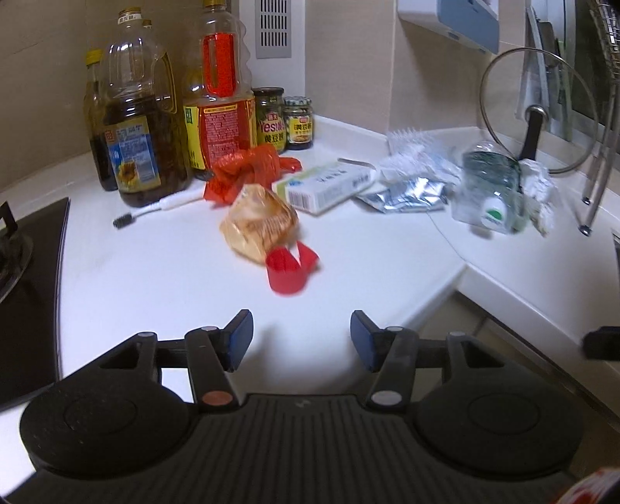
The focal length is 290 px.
excess range of point <409, 100> relative to point <262, 322>: 8 in.
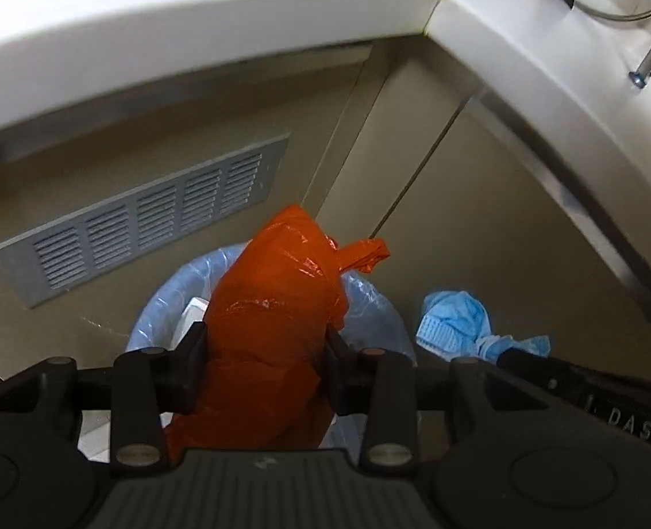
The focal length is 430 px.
excess range of point <168, 261> relative to point <169, 79>: 6 in.
